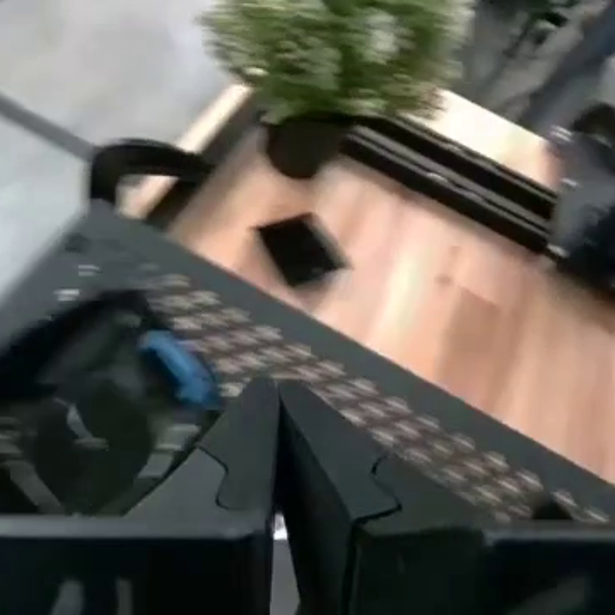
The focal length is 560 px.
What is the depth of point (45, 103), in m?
1.642
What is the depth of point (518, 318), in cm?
47.4
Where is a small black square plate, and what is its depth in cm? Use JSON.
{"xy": [299, 245], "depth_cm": 45.7}
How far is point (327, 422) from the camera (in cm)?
8.4
